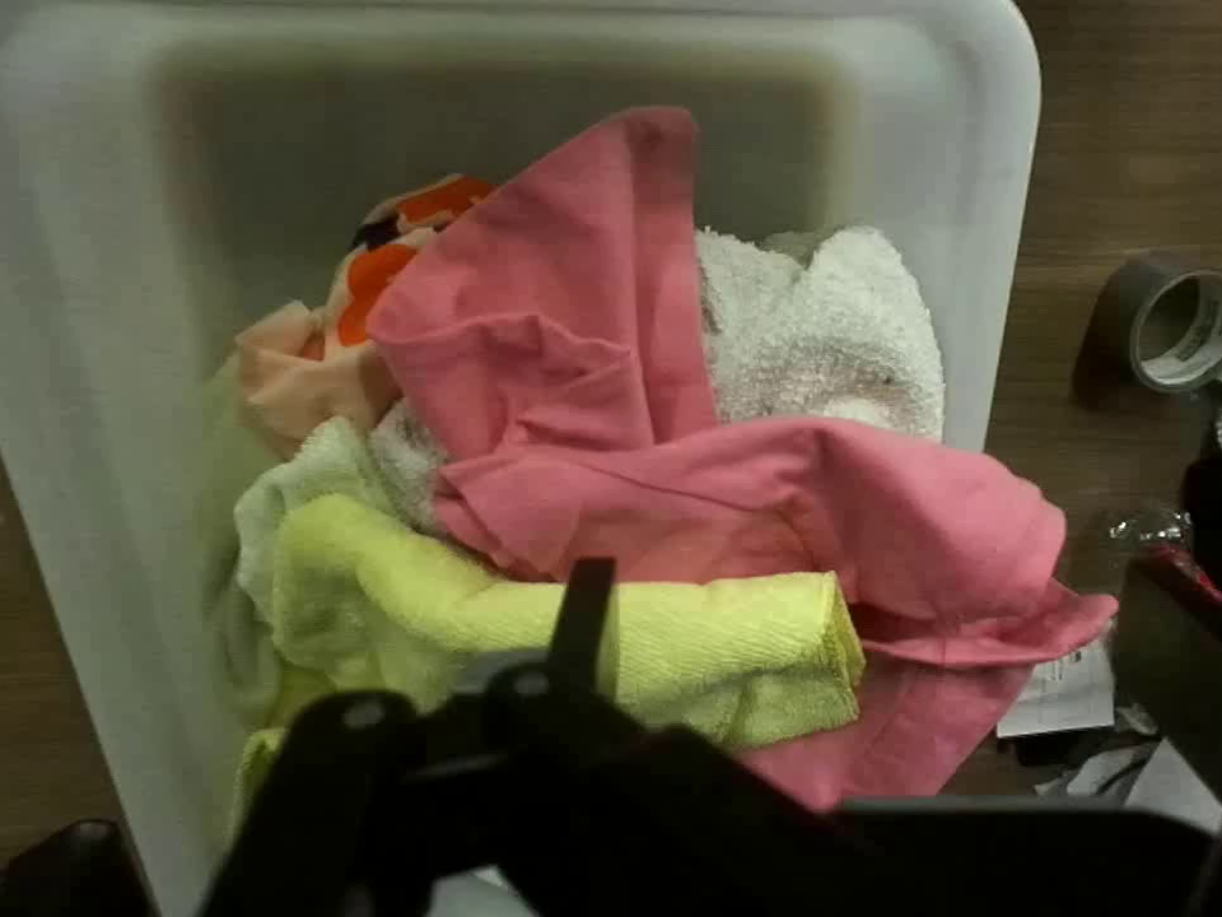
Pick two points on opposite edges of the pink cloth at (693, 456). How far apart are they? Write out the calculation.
Real size ≈ 24.0 cm
Endpoints: (466, 213), (969, 750)
Size in the image = sqrt((969 - 466)^2 + (750 - 213)^2) = 736 px
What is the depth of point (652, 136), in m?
0.275
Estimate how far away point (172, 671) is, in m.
0.306
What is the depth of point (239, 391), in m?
0.311
